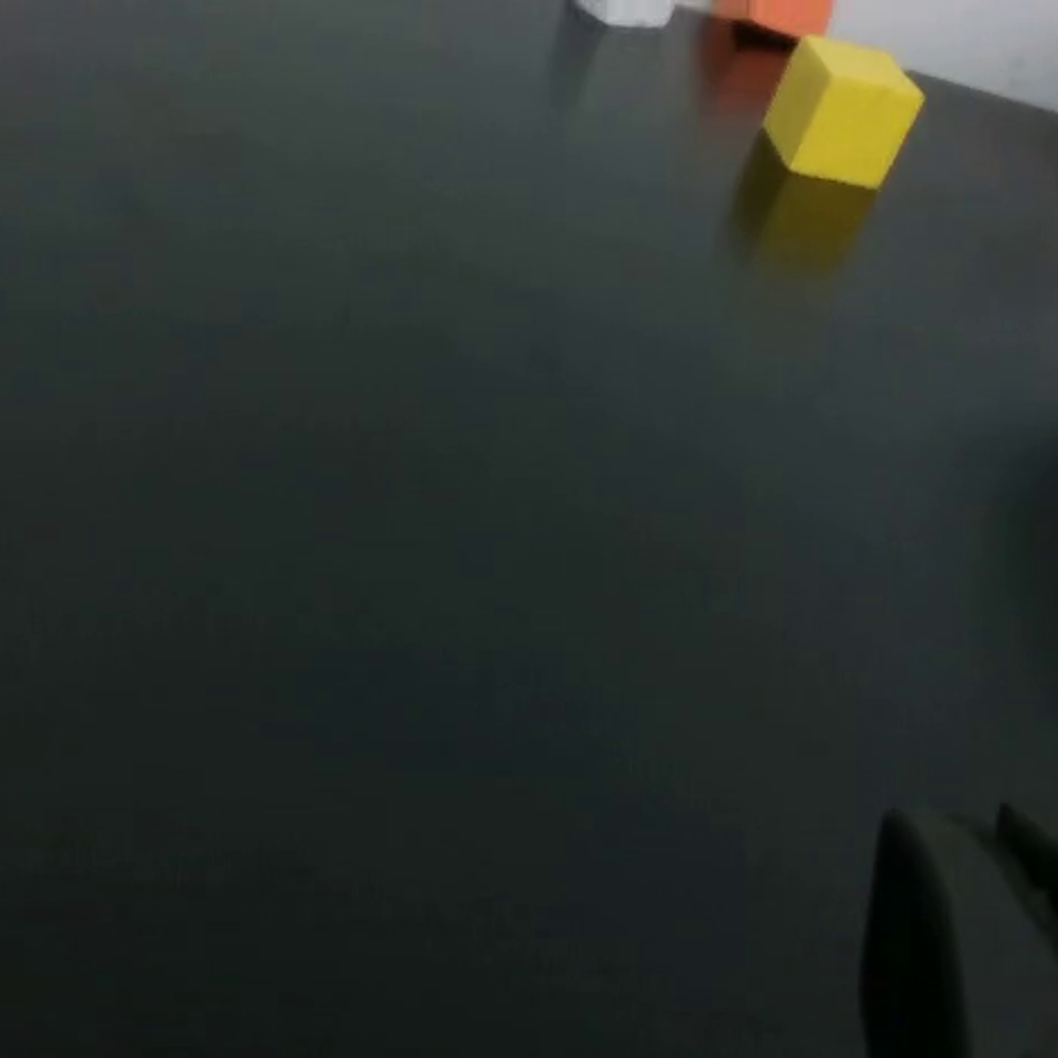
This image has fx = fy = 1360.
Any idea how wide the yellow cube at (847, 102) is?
1.9 inches
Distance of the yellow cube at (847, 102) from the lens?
18.3 inches
